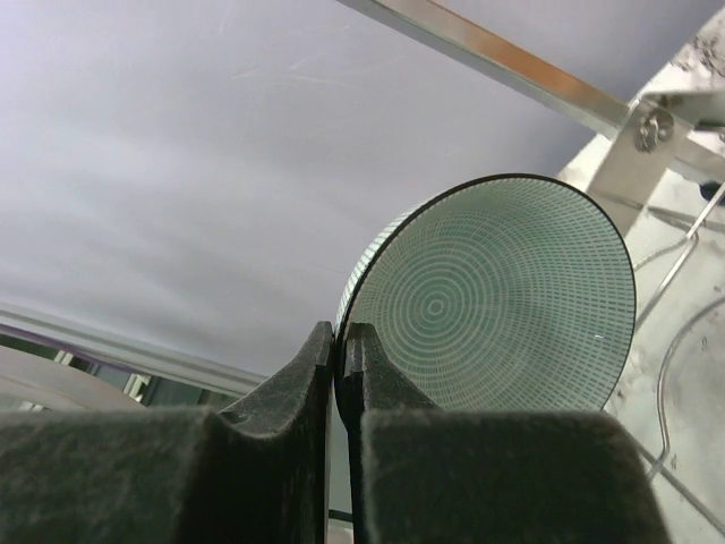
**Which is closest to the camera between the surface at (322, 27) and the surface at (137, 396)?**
the surface at (322, 27)

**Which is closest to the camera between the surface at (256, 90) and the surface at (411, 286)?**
the surface at (411, 286)

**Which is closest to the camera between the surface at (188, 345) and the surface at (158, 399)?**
the surface at (188, 345)

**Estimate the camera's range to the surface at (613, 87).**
328mm

